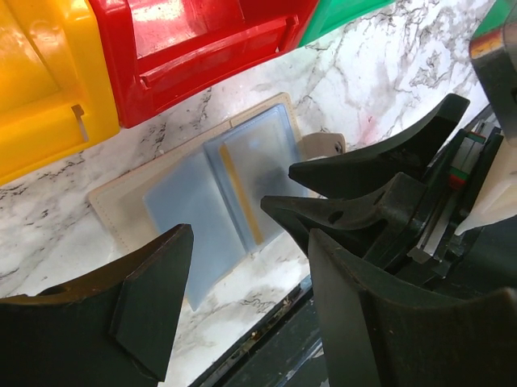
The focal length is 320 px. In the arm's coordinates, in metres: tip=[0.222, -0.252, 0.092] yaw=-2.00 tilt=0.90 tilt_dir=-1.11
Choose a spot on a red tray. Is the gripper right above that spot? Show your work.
Red tray: at (170, 48)
Going straight down, the gripper lands at: (178, 206)
Gap right in the image ≈ -0.015 m
Gap up in the image ≈ 0.088 m
Image right, in the arm's axes = (cos(yaw), sin(yaw)) = (cos(-2.00), sin(-2.00)) = (-0.416, -0.909)
Image up, in the arm's axes = (-sin(yaw), cos(yaw)) = (0.909, -0.416)
Move = gap right · image right + gap up · image up = -0.015 · (-0.416, -0.909) + 0.088 · (0.909, -0.416) = (0.086, -0.023) m
Goal = tip + move = (0.222, -0.252) + (0.086, -0.023) = (0.308, -0.275) m
Distance to move = √(0.086² + (-0.023)²) = 0.089 m
Lined up (within 0.02 m)? 0.089 ≥ 0.02, so no
